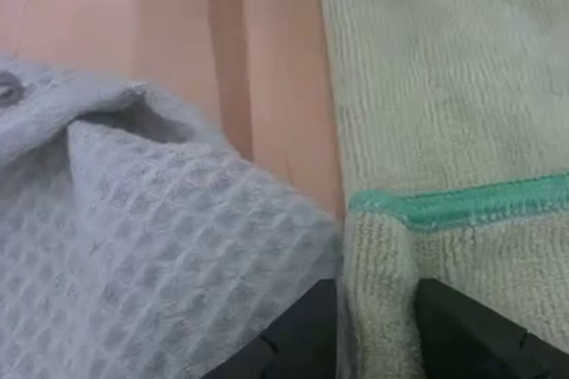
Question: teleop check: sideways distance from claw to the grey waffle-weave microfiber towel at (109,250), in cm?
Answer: left by 6.5

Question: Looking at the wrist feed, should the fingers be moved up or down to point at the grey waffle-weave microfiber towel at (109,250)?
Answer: up

